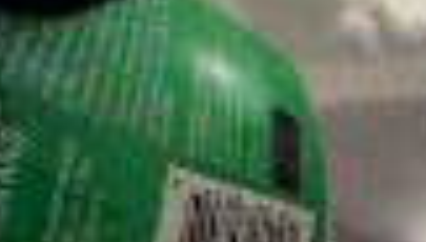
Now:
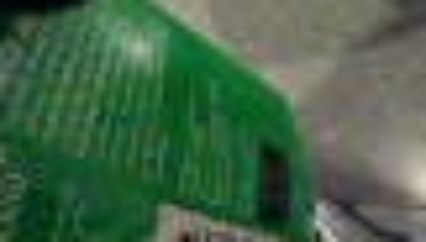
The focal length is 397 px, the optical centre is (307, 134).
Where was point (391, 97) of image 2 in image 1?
[422, 171]
